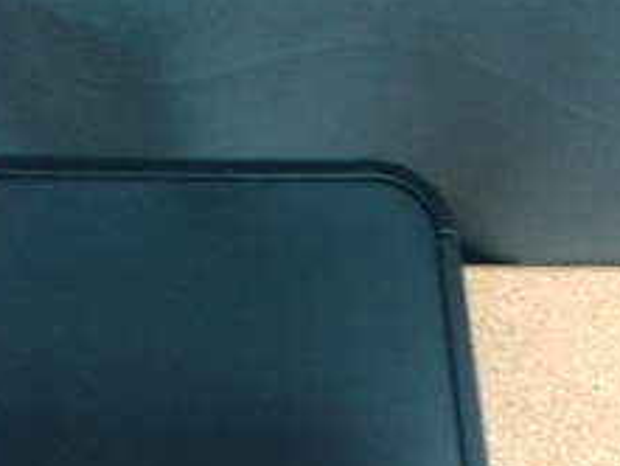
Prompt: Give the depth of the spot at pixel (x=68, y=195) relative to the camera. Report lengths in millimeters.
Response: 191 mm

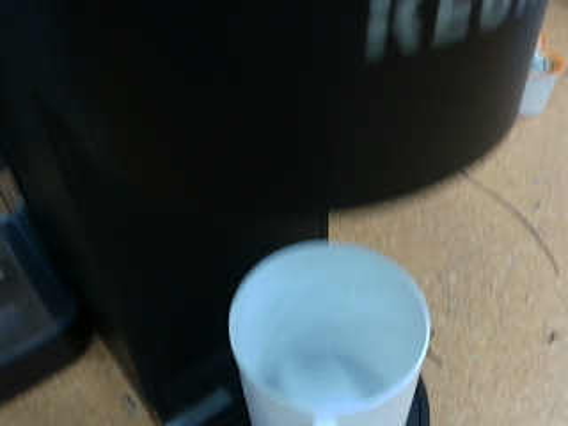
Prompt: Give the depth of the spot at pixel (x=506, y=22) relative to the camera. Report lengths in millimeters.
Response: 98 mm

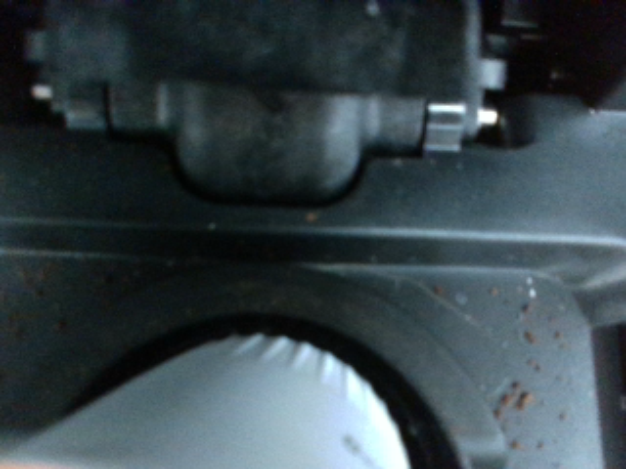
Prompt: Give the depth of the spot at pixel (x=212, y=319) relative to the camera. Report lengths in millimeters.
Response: 69 mm

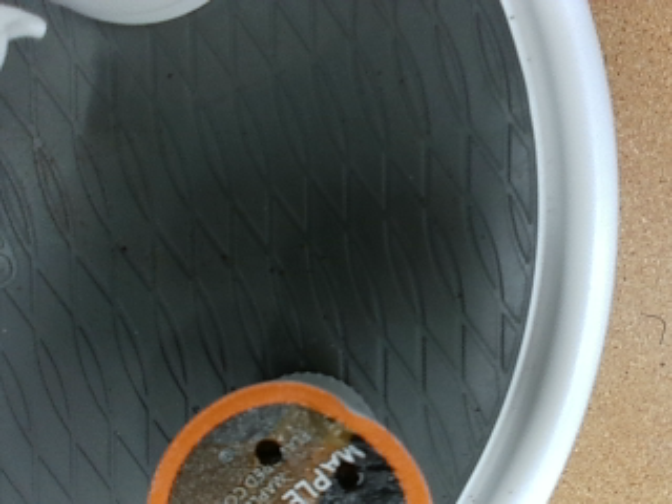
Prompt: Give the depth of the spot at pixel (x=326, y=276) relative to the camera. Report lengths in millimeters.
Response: 158 mm

